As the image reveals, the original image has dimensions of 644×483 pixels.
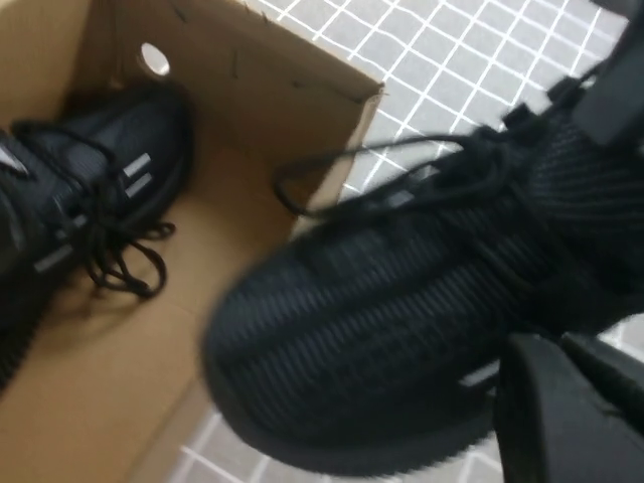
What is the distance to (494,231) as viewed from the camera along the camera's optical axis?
0.196 m

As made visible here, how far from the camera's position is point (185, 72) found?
0.462m

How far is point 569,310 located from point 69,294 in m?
0.317

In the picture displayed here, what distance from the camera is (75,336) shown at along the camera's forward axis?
15.24 inches

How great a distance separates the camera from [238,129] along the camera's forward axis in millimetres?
477

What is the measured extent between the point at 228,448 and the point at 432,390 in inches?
8.91

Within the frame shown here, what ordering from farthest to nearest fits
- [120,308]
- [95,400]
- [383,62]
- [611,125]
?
[383,62]
[120,308]
[95,400]
[611,125]

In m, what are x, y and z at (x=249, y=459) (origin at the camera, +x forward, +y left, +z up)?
(0.378, 0.043, -0.126)

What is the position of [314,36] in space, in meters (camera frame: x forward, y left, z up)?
(0.587, 0.004, 0.209)

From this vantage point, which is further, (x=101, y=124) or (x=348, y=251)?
(x=101, y=124)

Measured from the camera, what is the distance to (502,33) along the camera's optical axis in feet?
2.145

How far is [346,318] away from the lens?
18.5 cm

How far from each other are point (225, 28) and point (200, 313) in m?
0.191

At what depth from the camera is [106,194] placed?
37.5cm

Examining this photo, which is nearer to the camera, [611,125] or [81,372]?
[611,125]

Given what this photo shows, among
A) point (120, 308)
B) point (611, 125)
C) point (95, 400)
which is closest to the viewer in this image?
point (611, 125)

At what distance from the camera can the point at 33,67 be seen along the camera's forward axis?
1.314 feet

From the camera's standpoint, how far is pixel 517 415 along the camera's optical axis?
0.088 meters

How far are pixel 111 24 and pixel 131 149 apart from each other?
0.379 ft

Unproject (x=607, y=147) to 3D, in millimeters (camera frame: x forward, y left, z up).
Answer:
(187, -87, 33)

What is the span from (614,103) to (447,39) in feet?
1.580

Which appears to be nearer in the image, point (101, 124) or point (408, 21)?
point (101, 124)

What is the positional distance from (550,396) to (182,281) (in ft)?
1.170
